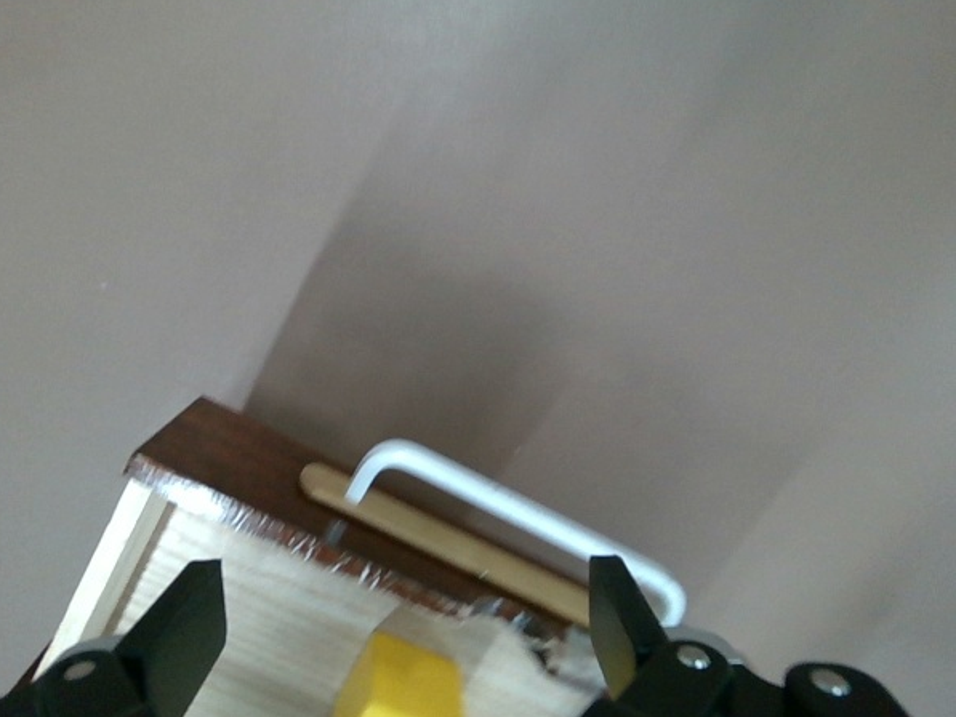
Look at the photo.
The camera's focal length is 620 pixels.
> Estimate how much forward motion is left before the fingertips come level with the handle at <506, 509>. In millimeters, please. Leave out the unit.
100
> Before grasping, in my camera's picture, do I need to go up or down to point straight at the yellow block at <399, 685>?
down
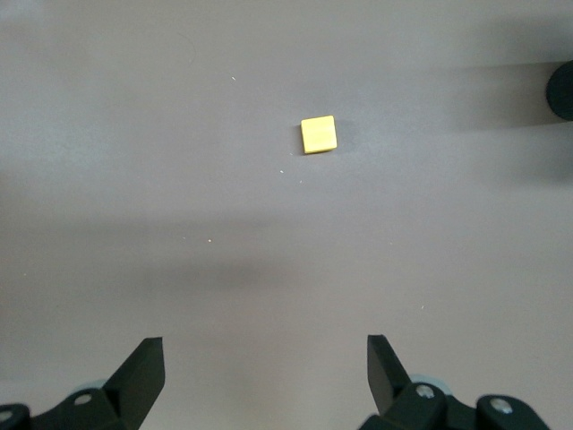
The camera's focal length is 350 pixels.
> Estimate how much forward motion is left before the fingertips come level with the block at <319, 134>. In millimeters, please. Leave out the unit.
390
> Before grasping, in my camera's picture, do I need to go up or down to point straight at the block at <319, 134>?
up
